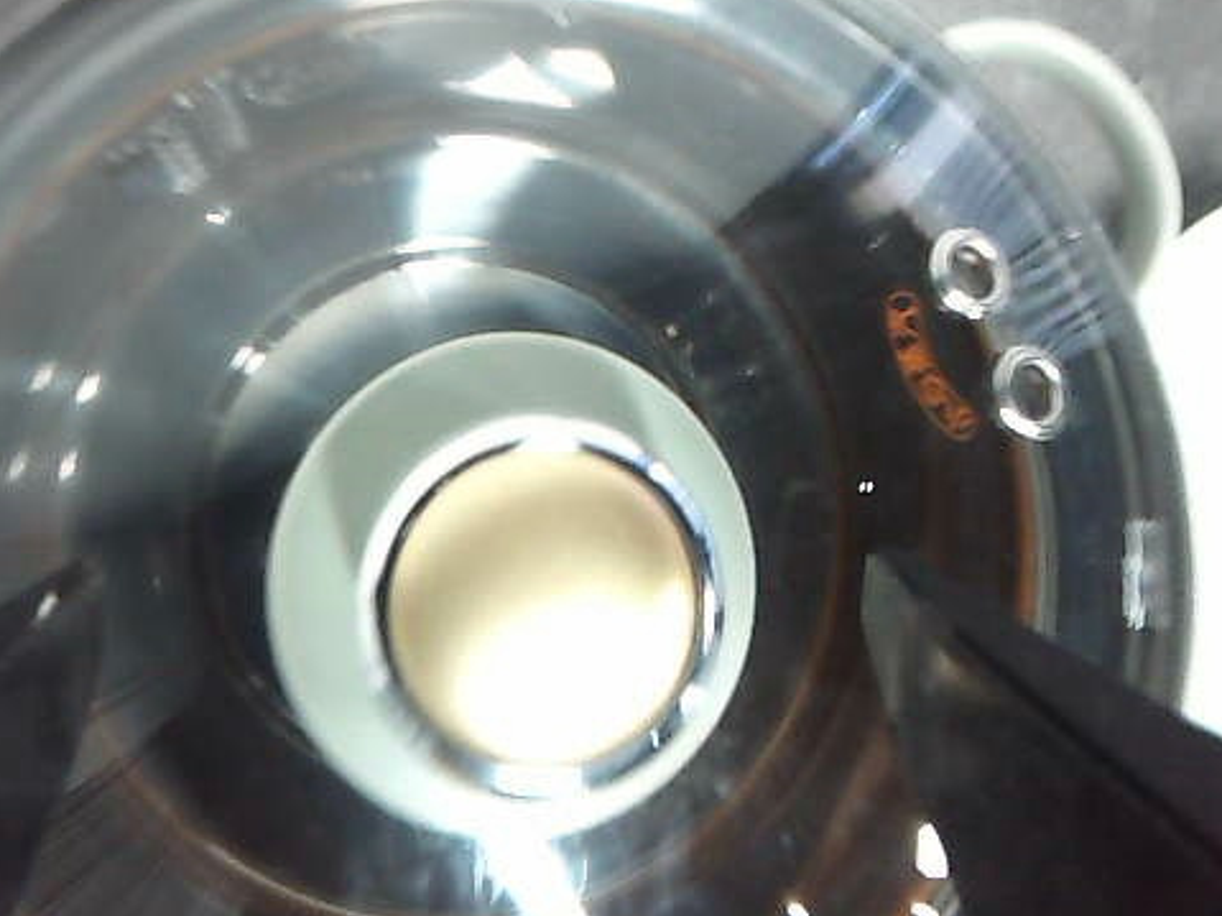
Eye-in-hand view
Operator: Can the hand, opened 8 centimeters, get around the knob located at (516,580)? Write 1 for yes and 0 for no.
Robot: 1
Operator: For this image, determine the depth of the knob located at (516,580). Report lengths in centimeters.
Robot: The distance between the lens and the knob located at (516,580) is 14.2 centimeters.
